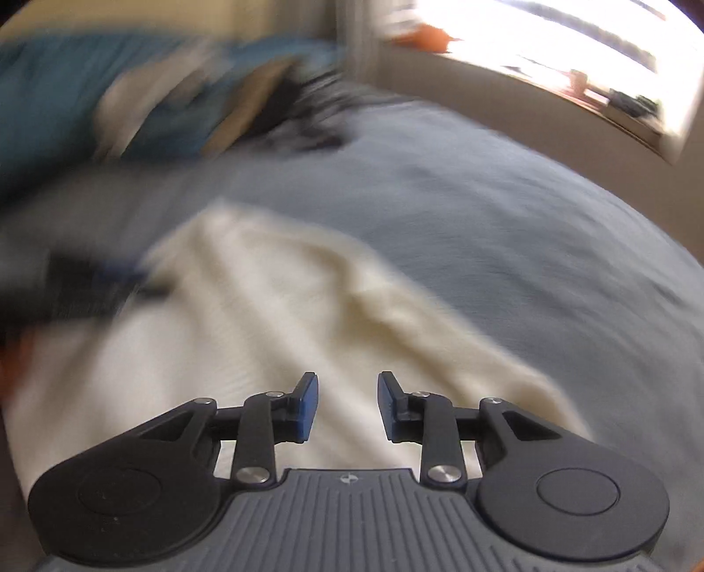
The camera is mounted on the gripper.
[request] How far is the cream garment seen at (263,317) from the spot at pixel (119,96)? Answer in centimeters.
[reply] approximately 57.4 centimeters
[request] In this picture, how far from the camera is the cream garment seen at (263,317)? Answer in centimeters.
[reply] approximately 24.7 centimeters
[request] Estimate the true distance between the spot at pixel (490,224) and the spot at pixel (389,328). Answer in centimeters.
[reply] approximately 22.9 centimeters
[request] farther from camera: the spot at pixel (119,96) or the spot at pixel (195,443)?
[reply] the spot at pixel (119,96)
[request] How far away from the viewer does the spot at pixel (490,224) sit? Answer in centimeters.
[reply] approximately 37.9 centimeters
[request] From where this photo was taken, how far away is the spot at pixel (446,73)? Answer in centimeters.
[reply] approximately 122.0 centimeters
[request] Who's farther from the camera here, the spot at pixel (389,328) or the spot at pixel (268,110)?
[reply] the spot at pixel (268,110)
